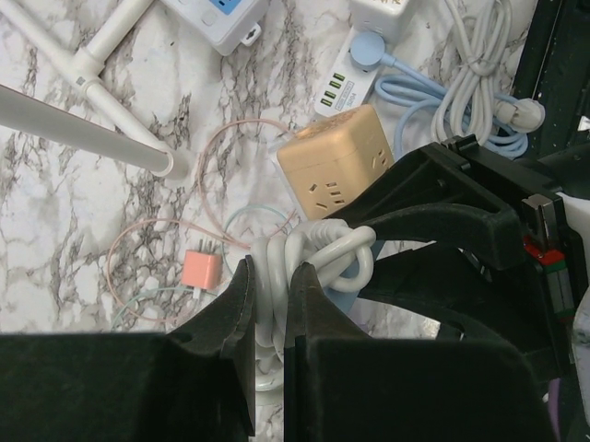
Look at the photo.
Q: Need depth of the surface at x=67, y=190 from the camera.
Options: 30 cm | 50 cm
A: 50 cm
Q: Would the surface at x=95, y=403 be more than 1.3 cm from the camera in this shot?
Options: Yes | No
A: Yes
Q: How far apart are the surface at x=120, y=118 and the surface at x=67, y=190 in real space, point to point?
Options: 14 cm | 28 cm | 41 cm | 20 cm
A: 14 cm
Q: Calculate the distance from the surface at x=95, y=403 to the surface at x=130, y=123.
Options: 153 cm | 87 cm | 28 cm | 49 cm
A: 49 cm
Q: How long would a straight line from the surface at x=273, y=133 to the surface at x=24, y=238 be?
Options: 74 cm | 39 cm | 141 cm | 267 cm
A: 39 cm
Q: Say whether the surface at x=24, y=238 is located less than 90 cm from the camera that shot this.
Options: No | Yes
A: Yes
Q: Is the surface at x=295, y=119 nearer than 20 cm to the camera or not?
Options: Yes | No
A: No
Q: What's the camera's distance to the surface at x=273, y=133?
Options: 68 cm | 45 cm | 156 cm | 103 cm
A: 45 cm
